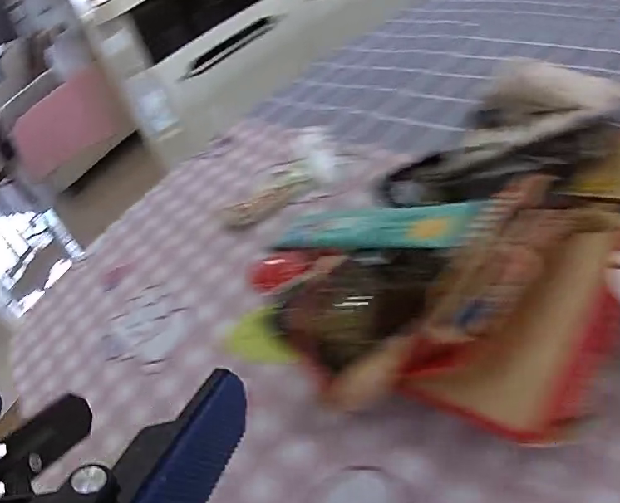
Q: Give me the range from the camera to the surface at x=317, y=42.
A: ~1340 millimeters
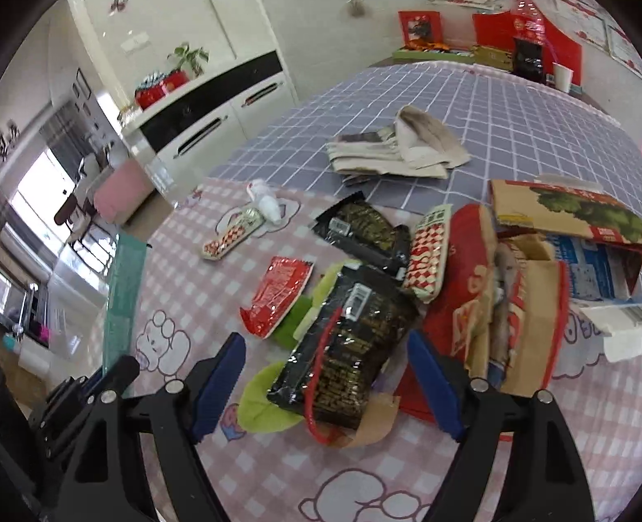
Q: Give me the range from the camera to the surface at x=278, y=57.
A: ~1058 millimeters
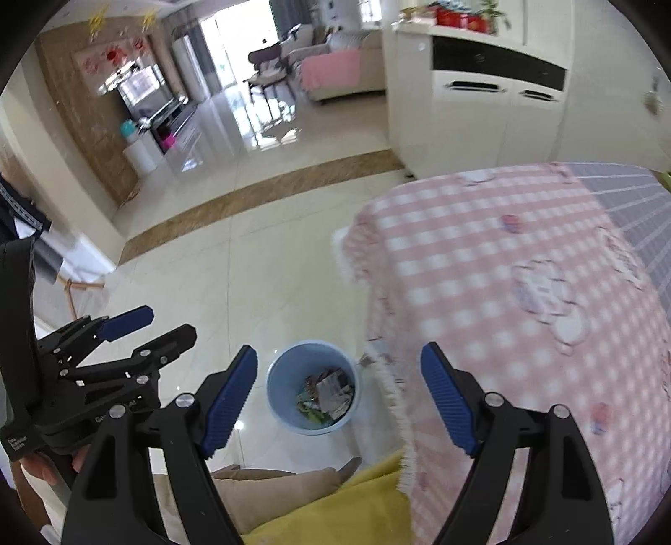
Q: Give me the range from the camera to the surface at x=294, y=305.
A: ~1002 millimeters
